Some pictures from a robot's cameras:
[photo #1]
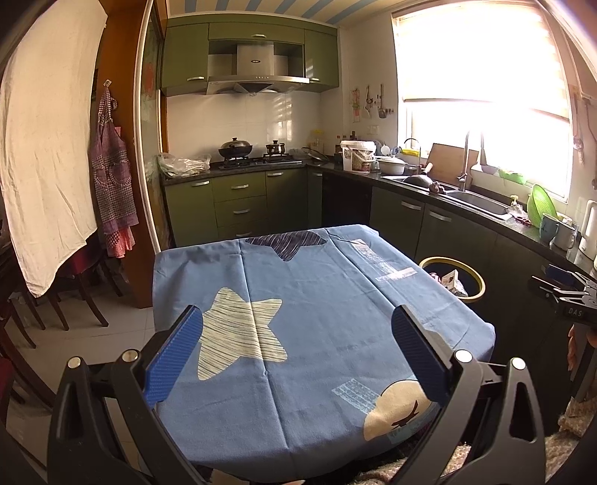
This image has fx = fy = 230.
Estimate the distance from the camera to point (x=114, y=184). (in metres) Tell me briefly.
The range from the camera to point (x=114, y=184) is 0.95 m.
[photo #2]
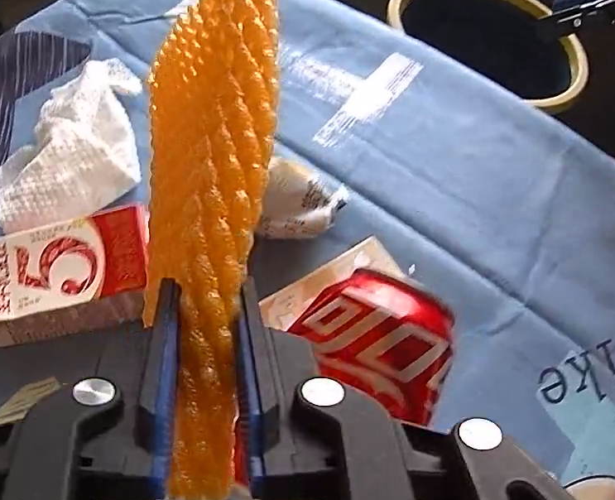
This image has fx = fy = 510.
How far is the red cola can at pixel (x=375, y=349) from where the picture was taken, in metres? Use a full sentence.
Judging by eye, the red cola can at pixel (x=375, y=349) is 0.20 m from the camera.
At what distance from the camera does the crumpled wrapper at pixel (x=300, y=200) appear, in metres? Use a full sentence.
The crumpled wrapper at pixel (x=300, y=200) has a depth from the camera of 0.27 m.
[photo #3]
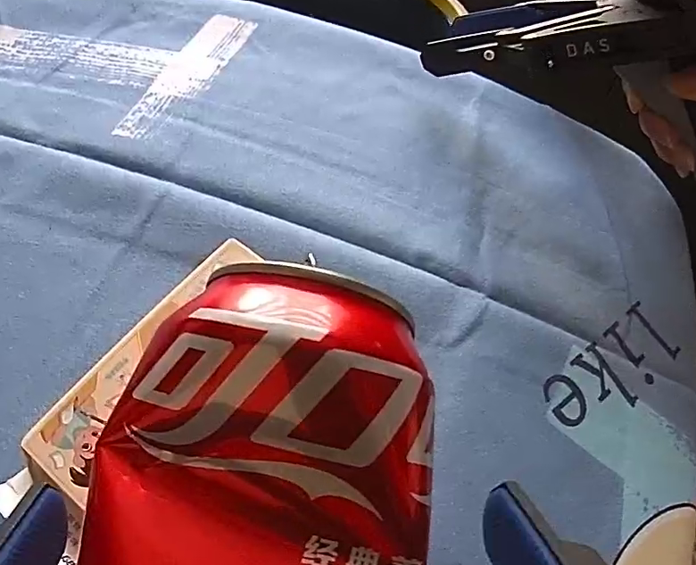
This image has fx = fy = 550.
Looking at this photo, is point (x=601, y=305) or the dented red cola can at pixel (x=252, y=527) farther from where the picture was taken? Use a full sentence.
Seen from the camera, of point (x=601, y=305) and the dented red cola can at pixel (x=252, y=527) the further one is point (x=601, y=305).
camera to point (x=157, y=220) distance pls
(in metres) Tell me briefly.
Measured from the camera, point (x=157, y=220) is 0.20 m away.
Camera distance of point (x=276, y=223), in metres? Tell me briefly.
The z-distance from the camera to point (x=276, y=223) is 0.21 m.
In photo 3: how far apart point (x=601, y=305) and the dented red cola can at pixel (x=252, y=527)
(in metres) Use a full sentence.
The real-world distance between point (x=601, y=305) and the dented red cola can at pixel (x=252, y=527) is approximately 0.19 m.
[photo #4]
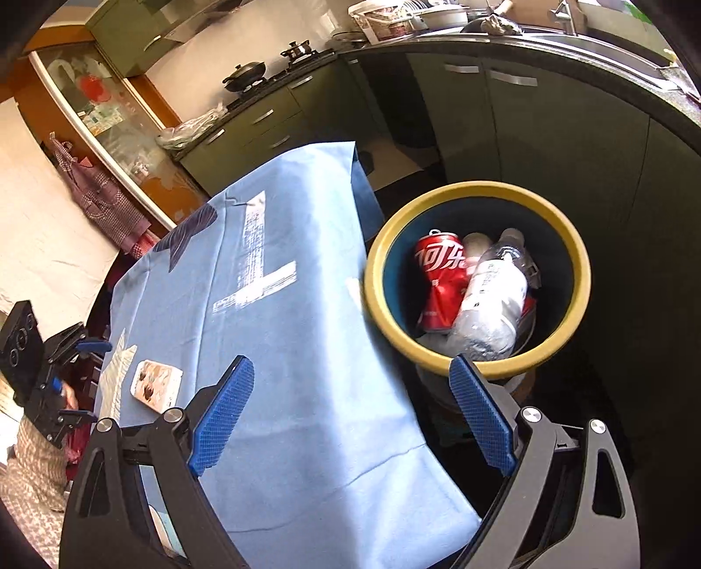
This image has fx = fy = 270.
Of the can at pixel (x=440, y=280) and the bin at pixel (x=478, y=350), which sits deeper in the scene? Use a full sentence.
Of the can at pixel (x=440, y=280) and the bin at pixel (x=478, y=350), the one sitting further away is the can.
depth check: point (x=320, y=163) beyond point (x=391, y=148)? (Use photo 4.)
no
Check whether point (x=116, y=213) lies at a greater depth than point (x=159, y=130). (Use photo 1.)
no
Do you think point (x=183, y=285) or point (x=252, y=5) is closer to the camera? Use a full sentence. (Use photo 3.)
Of point (x=183, y=285) and point (x=252, y=5), the one in front from the camera's view is point (x=183, y=285).
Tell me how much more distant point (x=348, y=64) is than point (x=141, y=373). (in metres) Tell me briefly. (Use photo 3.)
Relative to point (x=141, y=373), point (x=348, y=64) is further back by 0.18 m.
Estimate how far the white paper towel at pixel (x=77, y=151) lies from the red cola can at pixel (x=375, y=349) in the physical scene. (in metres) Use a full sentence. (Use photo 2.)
As the crow flies, the red cola can at pixel (x=375, y=349) to the white paper towel at pixel (x=77, y=151) is 0.20 m.
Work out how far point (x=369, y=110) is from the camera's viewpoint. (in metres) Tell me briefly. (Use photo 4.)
The camera sees point (x=369, y=110) at a depth of 1.54 m.
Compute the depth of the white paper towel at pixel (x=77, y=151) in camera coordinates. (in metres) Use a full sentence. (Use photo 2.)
Along the camera's viewing axis, the white paper towel at pixel (x=77, y=151) is 0.28 m out.
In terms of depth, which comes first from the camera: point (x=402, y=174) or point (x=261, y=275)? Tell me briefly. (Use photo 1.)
Depth-wise, of point (x=402, y=174) and point (x=261, y=275), the nearer is point (x=261, y=275).
